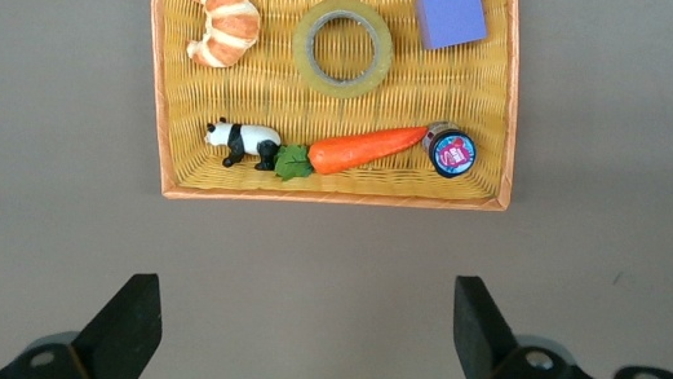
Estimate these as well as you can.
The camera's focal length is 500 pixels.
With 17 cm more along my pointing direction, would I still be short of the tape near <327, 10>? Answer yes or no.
yes
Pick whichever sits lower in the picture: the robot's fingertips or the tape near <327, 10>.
the robot's fingertips
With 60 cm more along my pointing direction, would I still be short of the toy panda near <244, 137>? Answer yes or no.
no
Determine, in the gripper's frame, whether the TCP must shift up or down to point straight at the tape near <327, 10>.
up
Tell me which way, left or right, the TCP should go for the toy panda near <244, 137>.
left
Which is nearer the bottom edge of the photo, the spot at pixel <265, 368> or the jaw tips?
the spot at pixel <265, 368>
